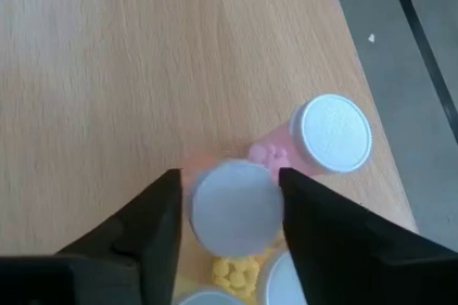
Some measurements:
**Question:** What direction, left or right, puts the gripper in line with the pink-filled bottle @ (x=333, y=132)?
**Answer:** That's right.

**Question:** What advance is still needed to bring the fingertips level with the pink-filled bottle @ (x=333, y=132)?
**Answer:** The pink-filled bottle @ (x=333, y=132): 0.8 centimetres.

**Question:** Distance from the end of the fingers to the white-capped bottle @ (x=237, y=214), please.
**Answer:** Roughly 1.4 centimetres.

